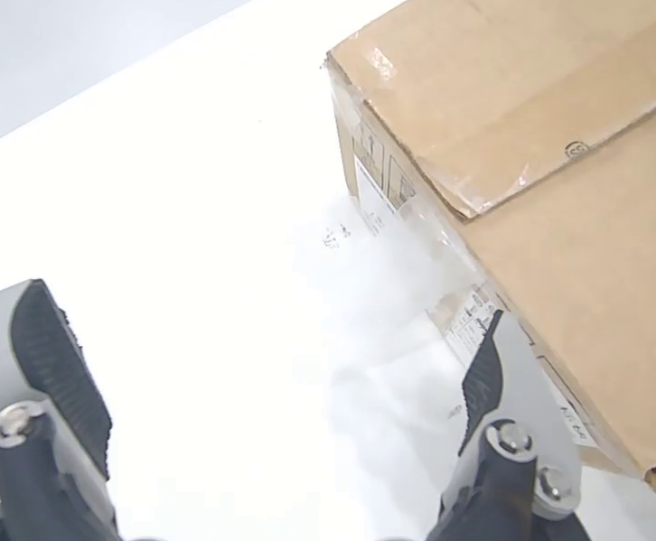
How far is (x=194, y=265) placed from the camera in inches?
14.98

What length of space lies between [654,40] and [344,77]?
0.476ft

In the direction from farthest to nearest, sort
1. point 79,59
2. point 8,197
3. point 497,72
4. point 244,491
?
point 79,59, point 8,197, point 244,491, point 497,72

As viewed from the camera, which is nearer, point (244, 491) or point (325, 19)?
point (244, 491)

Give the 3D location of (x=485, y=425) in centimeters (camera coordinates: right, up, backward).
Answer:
(3.2, -3.2, -8.9)

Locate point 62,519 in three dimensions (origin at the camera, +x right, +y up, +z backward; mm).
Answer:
(-42, -40, -61)

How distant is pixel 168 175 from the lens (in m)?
0.408

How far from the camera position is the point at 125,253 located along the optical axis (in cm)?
39.0

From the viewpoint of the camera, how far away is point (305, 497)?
31.9 centimetres

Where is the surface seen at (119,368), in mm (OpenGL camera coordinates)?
(-185, -87, -360)

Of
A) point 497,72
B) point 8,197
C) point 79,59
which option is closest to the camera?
point 497,72

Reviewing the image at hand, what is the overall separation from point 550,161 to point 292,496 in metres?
0.280

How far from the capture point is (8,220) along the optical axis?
1.356 ft

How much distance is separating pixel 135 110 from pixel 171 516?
389 millimetres

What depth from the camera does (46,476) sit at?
0.065m

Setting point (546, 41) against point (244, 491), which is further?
point (244, 491)

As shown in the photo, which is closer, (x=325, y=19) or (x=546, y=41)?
(x=546, y=41)

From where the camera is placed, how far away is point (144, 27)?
126.6 centimetres

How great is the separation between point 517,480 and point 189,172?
1.286ft

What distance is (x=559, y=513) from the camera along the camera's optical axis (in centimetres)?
8.2

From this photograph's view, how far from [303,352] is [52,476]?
28.7 cm

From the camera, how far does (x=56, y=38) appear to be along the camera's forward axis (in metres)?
1.292

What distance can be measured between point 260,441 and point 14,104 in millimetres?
1453
